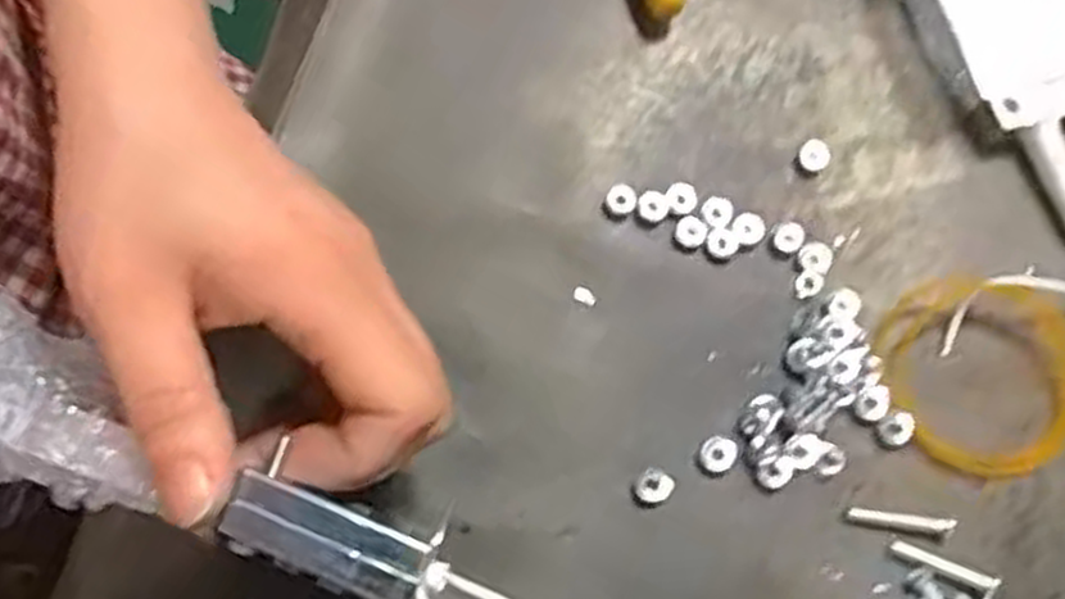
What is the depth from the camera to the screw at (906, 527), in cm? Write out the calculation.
Edges: (842, 517), (954, 532)
True span across the view: about 3.1 cm
Span in the image = sqrt((954 - 842)^2 + (532 - 517)^2) = 113 px
Focal length: about 1000 px
Depth = focal length * true span / span in the image = 1000 * 3.1 / 113 = 27.4 cm
